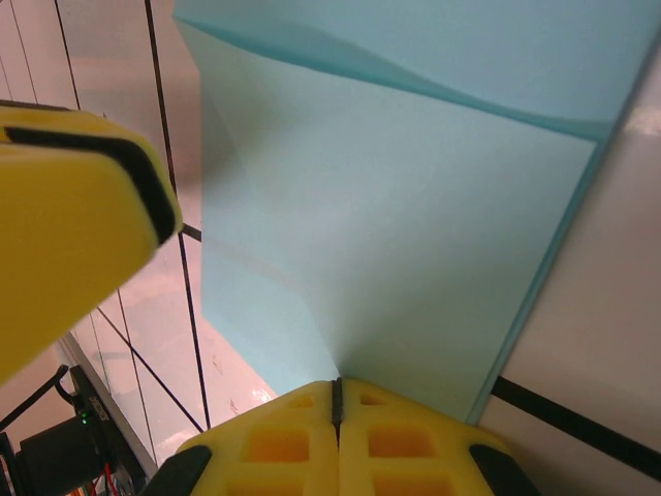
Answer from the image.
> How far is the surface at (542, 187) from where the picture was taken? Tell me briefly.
The depth of the surface at (542, 187) is 52 mm.
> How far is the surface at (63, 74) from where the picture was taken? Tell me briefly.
The depth of the surface at (63, 74) is 203 mm.
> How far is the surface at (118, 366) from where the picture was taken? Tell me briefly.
The depth of the surface at (118, 366) is 297 mm.
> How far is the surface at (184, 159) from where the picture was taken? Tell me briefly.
The depth of the surface at (184, 159) is 127 mm.
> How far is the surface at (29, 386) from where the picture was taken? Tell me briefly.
The depth of the surface at (29, 386) is 616 mm.
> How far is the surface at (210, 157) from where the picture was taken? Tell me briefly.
The depth of the surface at (210, 157) is 114 mm.
